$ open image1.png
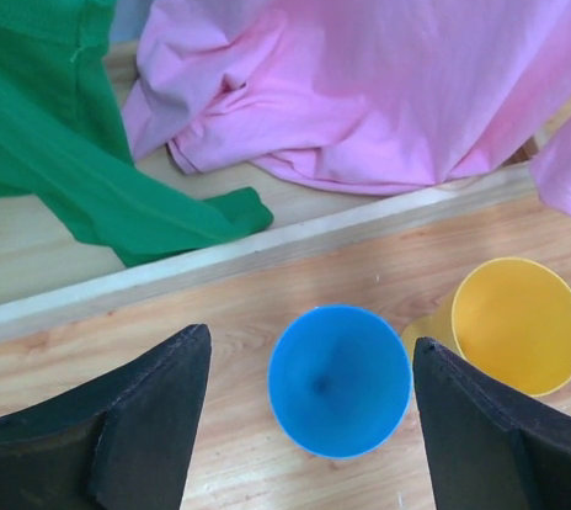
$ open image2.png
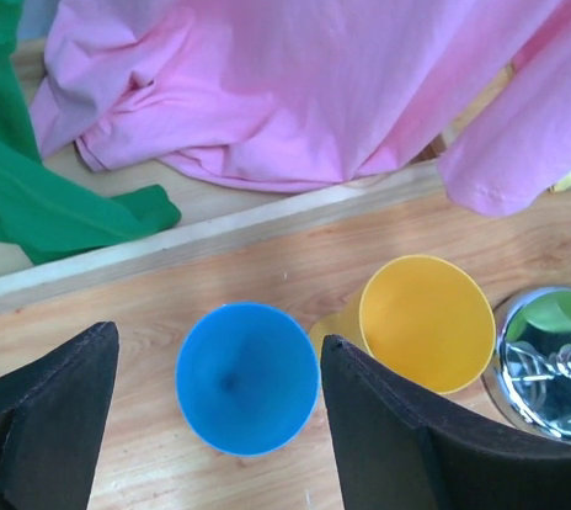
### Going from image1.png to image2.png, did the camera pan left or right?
right

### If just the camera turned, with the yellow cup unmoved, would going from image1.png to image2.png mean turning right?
yes

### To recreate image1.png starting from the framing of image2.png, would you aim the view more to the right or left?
left

